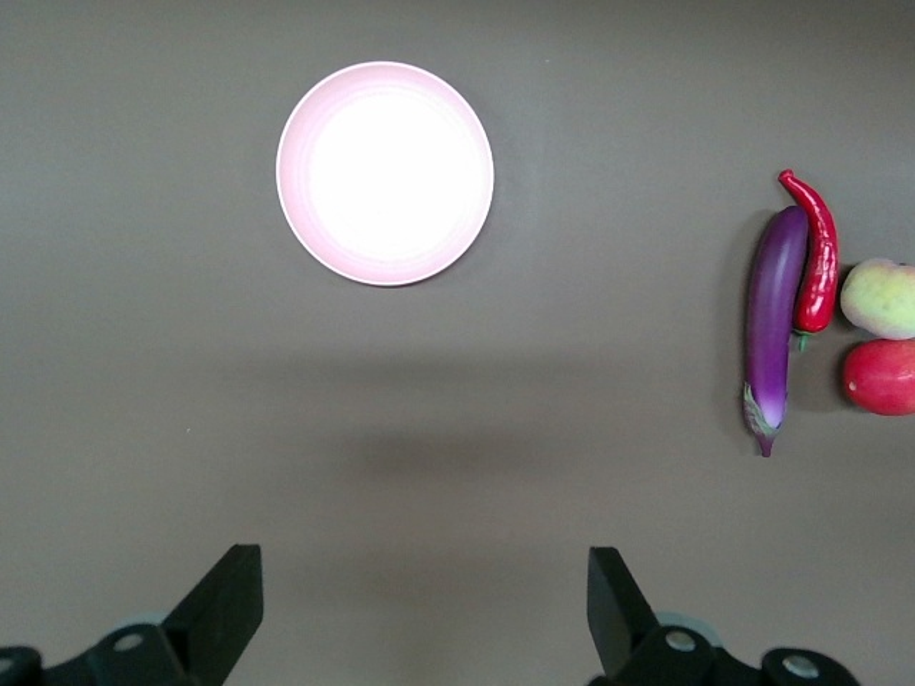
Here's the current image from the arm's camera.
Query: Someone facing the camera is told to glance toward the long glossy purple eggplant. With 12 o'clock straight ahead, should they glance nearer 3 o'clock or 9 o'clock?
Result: 9 o'clock.
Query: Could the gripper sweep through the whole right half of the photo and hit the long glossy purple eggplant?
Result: Yes.
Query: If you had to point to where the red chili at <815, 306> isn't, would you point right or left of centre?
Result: Left.
